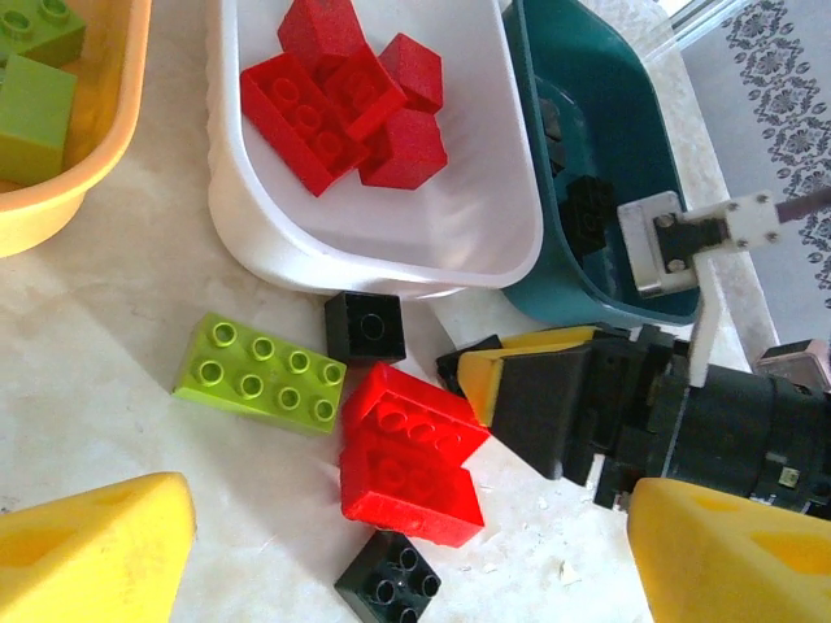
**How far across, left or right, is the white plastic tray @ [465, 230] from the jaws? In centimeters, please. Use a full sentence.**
The arm's lateral step to align the jaws with the white plastic tray @ [465, 230] is 3.1 cm to the right.

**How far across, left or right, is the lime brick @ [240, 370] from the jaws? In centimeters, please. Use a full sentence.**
The arm's lateral step to align the jaws with the lime brick @ [240, 370] is 6.6 cm to the left.

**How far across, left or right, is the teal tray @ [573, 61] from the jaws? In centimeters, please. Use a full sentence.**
The arm's lateral step to align the jaws with the teal tray @ [573, 61] is 13.1 cm to the right.

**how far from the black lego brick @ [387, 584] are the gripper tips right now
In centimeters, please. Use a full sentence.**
Measured from the fingertips, the black lego brick @ [387, 584] is 13.8 cm away.

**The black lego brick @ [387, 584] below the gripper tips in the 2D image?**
Yes.

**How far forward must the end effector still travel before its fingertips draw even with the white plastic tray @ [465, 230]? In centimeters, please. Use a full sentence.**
Along where the gripper points, the separation between its tips and the white plastic tray @ [465, 230] is 22.0 cm.

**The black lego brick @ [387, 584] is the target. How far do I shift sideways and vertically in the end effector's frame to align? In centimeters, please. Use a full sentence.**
The alignment correction needed for the black lego brick @ [387, 584] in the gripper's frame is 0.9 cm to the left and 11.9 cm down.

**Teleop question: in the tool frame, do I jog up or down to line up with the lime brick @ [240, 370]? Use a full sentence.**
For pointing at the lime brick @ [240, 370], the required vertical shift in the end effector's frame is down.

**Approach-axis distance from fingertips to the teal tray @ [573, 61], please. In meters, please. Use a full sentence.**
Looking down the gripper's axis, the fingertips are behind the teal tray @ [573, 61] by 0.391 m.

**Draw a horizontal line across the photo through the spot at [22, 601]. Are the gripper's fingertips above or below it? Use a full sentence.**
In the photo, the gripper's fingertips are above the spot at [22, 601].

